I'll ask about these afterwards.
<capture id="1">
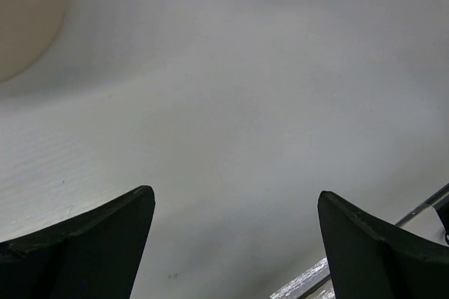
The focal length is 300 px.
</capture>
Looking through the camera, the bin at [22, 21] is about 267 mm away.
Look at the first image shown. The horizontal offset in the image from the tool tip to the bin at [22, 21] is 195 mm to the left.
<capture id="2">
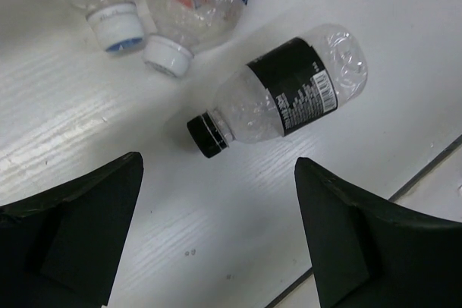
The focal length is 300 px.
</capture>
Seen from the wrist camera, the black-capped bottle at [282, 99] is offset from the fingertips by 41 mm to the right.
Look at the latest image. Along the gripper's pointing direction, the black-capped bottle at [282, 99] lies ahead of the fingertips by 58 mm.
